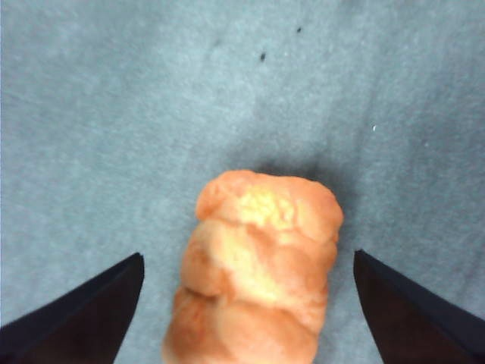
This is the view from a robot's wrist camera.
fingertip distance (the lumpy golden-orange bread loaf at (258,268)) - 1.1 centimetres.
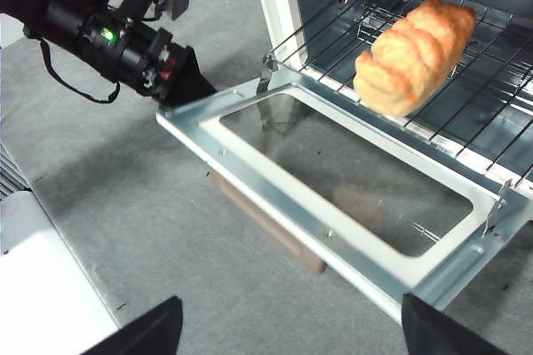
fingertip distance (the white slab at (54,311)) - 35.8 centimetres.
